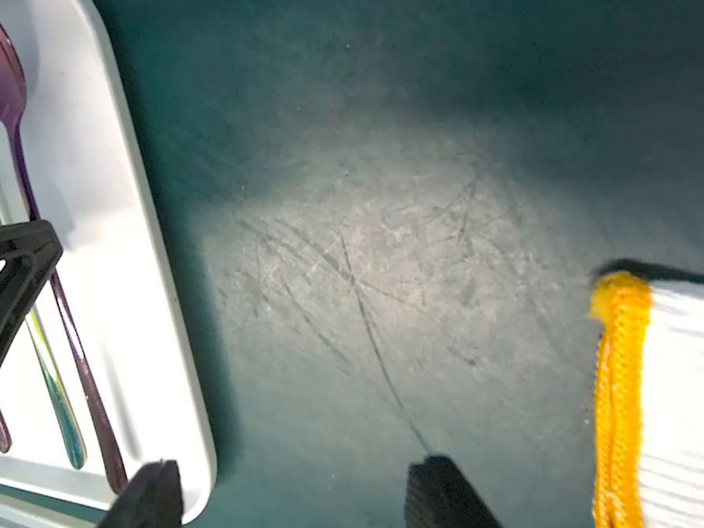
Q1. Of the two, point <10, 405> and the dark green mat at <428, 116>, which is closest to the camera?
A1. dark green mat at <428, 116>

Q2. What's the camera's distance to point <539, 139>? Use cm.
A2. 14.6

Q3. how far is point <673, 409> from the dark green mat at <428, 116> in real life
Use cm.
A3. 9.5

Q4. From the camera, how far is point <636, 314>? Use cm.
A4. 14.8

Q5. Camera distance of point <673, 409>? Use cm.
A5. 15.5

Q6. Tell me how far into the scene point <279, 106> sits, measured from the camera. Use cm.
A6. 16.3

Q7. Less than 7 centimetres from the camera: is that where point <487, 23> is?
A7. Nope.

